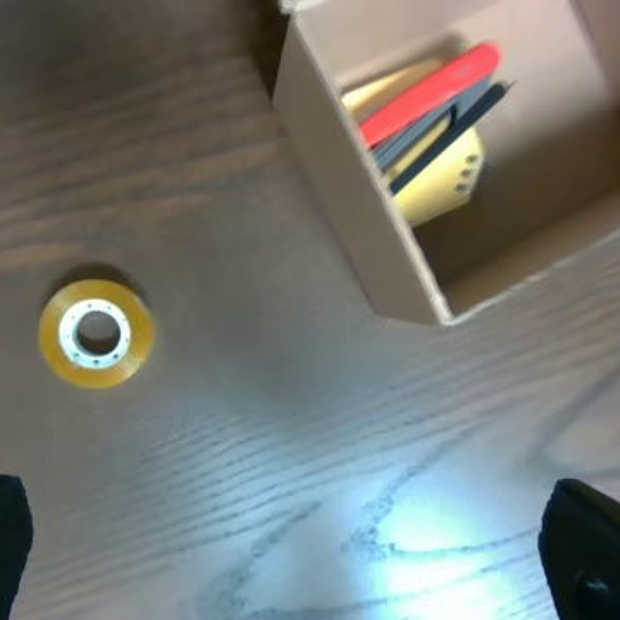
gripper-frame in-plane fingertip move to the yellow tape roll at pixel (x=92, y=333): 101 mm left; 71 mm down
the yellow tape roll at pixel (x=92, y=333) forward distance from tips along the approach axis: 193 mm
